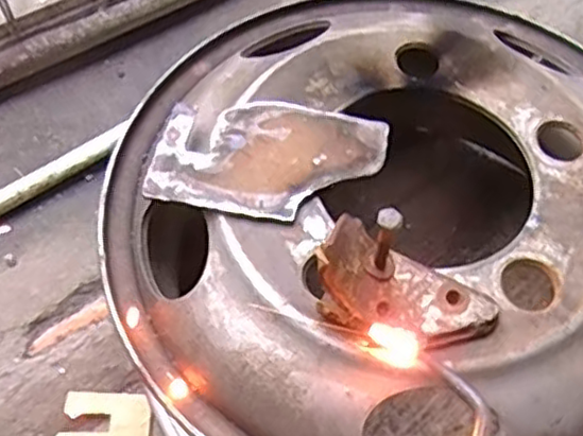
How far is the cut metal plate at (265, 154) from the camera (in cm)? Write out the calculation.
Edge pixels: (159, 132), (378, 171)
Physical span ≈ 14.6 cm
Span in pixels = √((378 - 159)² + (171 - 132)²) = 222 px
Focal length ≈ 720 px
Distance from the camera = focal length × physical span / span in pixels = 720 × 14.6 / 222 = 47.4 cm
